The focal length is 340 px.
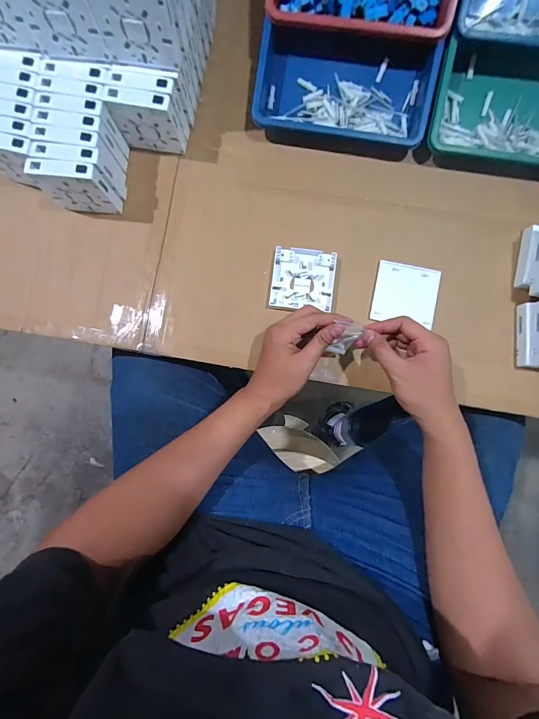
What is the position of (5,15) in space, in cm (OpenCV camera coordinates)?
(-31.3, -40.6, 40.3)

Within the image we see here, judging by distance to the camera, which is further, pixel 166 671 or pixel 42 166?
pixel 42 166

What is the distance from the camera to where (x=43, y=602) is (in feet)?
0.921

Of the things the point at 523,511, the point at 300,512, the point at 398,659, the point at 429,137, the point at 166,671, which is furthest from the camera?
the point at 523,511

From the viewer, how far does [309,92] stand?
0.493 m

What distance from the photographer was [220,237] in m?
0.507

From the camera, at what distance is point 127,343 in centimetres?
49.1

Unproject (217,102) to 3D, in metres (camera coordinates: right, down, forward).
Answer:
(-0.078, -0.385, 0.511)

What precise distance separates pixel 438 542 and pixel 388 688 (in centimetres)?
18.7

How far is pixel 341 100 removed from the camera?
1.600ft

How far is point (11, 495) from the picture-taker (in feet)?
3.899

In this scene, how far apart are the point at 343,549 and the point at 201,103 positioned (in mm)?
642

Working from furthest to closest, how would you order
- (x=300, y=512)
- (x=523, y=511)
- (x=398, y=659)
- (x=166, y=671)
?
(x=523, y=511) → (x=300, y=512) → (x=398, y=659) → (x=166, y=671)

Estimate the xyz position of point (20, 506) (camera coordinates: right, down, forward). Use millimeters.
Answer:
(-863, 510, 1180)

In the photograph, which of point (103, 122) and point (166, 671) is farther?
point (103, 122)

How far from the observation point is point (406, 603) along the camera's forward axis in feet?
1.193

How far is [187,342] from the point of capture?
491 millimetres

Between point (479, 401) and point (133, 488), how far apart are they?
457 mm

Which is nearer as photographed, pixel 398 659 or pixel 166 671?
pixel 166 671

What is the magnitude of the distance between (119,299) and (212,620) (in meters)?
0.408

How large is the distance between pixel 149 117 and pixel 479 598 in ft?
2.205

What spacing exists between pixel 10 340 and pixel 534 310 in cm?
147.8

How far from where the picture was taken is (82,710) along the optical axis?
0.640 feet
